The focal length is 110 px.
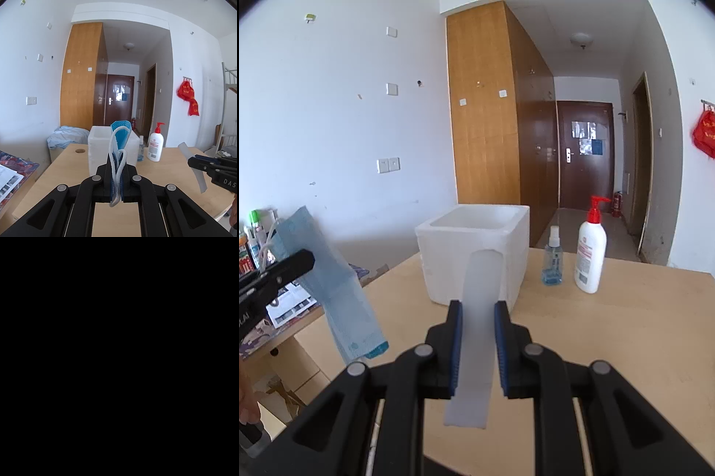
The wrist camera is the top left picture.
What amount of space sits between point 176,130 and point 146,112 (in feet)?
4.90

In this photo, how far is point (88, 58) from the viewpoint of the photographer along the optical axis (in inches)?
63.74

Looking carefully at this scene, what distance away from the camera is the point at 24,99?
0.84 meters

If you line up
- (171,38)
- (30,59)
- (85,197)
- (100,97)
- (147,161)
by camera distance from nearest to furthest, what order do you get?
1. (85,197)
2. (147,161)
3. (30,59)
4. (171,38)
5. (100,97)

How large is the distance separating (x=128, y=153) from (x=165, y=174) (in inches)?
8.40

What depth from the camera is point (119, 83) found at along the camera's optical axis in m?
4.15

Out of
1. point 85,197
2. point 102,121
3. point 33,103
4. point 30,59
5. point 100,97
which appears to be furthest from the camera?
point 102,121

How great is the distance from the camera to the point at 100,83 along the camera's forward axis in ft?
8.20

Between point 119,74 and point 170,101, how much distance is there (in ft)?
9.46

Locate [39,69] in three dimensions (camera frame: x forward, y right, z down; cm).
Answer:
(101.7, -93.1, -61.1)

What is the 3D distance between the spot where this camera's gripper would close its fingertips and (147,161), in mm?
453

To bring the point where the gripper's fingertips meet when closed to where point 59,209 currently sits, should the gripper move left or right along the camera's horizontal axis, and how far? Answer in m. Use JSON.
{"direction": "left", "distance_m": 0.030}

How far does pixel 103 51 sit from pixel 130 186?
2.64m

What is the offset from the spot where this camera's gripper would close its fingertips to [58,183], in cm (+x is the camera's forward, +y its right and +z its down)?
(17.3, -20.5, 18.0)

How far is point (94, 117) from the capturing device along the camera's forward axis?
1977 millimetres

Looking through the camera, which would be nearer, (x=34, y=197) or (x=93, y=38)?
(x=34, y=197)

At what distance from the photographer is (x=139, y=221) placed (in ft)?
0.62

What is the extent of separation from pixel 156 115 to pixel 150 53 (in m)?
1.83

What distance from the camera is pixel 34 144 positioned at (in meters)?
1.03

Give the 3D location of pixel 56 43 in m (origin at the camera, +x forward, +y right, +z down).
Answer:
(1.182, -0.898, -1.126)

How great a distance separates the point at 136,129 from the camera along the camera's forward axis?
13.119ft

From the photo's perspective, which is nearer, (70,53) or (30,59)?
(30,59)

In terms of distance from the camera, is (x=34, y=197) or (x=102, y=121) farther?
(x=102, y=121)

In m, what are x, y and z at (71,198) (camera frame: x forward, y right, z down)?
(0.058, -0.033, 0.054)

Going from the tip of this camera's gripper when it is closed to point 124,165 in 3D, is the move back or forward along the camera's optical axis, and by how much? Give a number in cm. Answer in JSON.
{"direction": "back", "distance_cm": 3.7}

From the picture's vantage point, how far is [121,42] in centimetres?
234.9

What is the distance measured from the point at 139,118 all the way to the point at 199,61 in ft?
8.51
